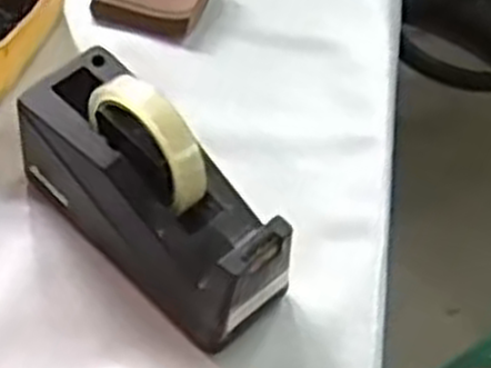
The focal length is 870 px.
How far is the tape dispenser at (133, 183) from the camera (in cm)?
57.4
